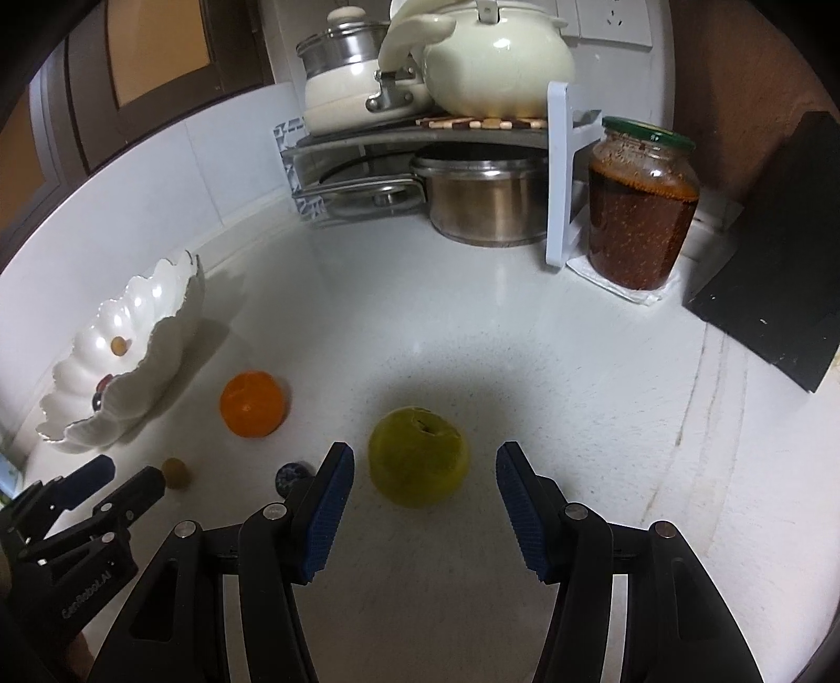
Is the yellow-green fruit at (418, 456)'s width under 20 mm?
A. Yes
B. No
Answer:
B
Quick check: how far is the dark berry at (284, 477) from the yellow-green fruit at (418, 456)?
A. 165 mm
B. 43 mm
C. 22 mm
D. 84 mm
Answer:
D
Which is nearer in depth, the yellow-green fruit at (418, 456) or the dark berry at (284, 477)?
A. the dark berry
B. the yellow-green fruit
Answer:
B
